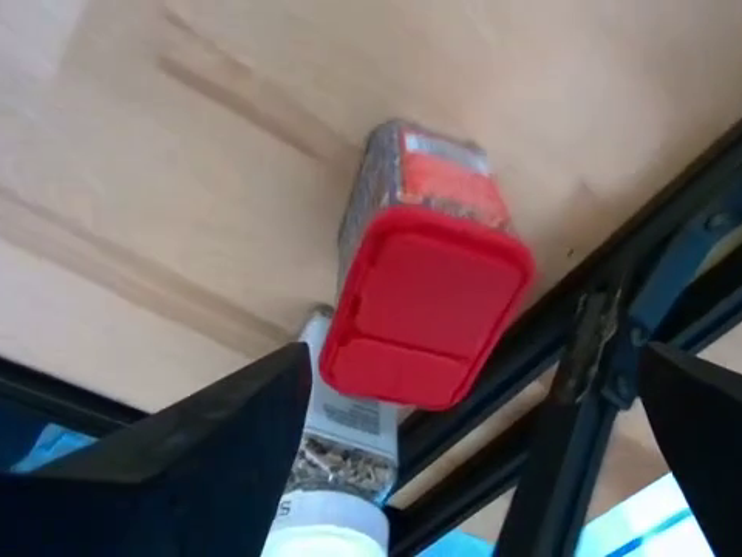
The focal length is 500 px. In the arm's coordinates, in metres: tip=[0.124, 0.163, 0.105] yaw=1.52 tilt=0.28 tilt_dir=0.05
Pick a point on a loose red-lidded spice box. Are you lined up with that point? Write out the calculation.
Loose red-lidded spice box: pixel (424, 311)
Where the gripper would land: (470, 267)
Offset right in the picture ≈ -0.012 m
Offset up in the picture ≈ -0.015 m
Picture right, in the arm's axes = (cos(yaw), sin(yaw)) = (cos(1.52), sin(1.52)) = (0.051, 0.999)
Picture up, in the arm's axes = (-sin(yaw), cos(yaw)) = (-0.999, 0.051)
Move = offset right × picture right + offset up × picture up = -0.012 × (0.051, 0.999) + (-0.015) × (-0.999, 0.051) = (0.014, -0.013) m
Target = tip + move = (0.124, 0.163) + (0.014, -0.013) = (0.138, 0.150) m
Distance to move = √(0.014² + (-0.013)²) = 0.019 m
Lined up (within 0.02 m)? 0.019 < 0.02, so yes
